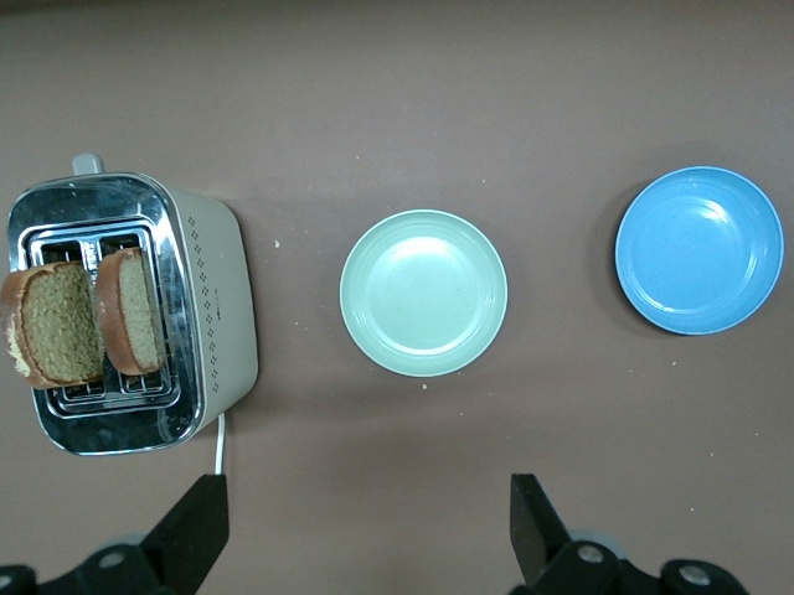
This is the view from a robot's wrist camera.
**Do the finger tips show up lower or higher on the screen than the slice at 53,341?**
lower

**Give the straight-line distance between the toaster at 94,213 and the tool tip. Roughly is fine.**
~0.38 m

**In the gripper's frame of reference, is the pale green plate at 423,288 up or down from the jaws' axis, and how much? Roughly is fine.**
up 0.04 m

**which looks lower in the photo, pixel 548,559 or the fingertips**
pixel 548,559

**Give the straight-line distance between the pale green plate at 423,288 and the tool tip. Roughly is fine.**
~0.43 m

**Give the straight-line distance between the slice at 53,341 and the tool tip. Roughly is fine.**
~0.36 m

